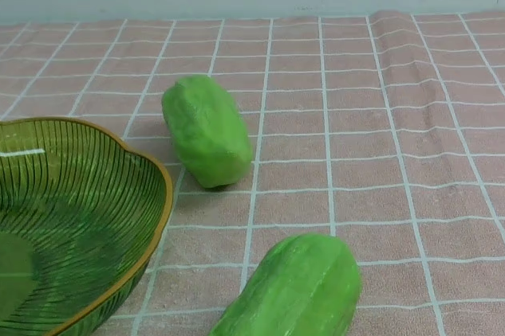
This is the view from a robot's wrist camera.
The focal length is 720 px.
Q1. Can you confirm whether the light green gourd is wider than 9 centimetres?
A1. No.

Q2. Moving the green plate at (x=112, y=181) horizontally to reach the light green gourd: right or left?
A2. right

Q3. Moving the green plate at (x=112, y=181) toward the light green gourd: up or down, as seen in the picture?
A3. up

